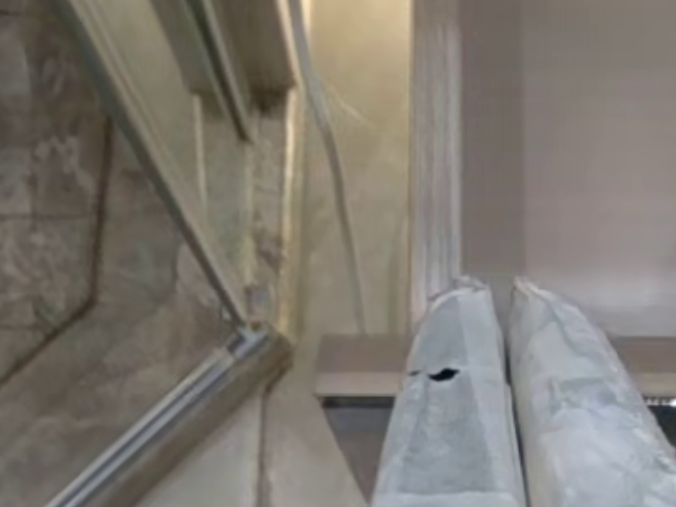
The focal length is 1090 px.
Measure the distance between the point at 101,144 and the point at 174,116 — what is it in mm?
239

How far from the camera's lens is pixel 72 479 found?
25.32 inches

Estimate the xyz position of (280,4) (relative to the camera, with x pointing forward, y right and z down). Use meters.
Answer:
(0.640, -0.033, -0.140)

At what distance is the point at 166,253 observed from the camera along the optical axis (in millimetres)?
713

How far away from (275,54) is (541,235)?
0.878 feet

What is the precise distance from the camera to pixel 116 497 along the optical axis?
0.644 m

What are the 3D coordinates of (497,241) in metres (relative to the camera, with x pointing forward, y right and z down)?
(0.471, 0.068, -0.004)

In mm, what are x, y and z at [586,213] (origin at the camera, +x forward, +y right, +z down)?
(476, 108, -17)

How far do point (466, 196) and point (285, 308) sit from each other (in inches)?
9.09

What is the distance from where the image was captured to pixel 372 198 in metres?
0.726

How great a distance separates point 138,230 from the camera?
721 mm

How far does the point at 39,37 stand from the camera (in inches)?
30.25

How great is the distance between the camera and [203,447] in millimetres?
675

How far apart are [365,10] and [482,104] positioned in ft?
0.987

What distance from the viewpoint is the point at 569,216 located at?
0.476 meters

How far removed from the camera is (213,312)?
26.72 inches
